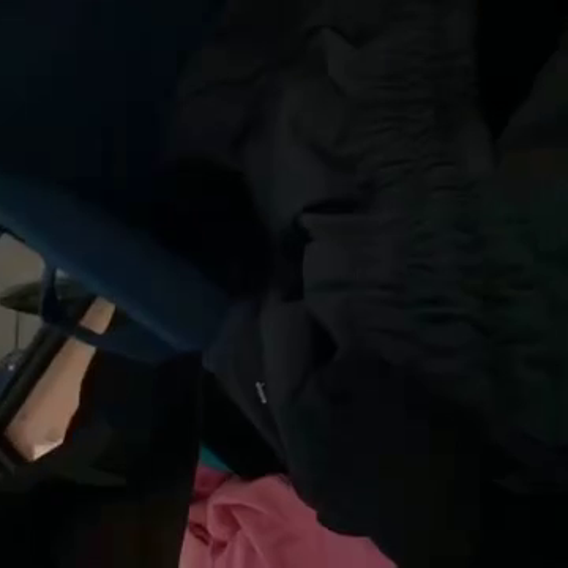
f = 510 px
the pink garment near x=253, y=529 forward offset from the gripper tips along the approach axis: 0.15 metres
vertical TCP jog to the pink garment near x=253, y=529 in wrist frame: down by 0.20 metres
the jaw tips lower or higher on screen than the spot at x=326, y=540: higher
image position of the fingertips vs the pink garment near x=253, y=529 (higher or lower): higher
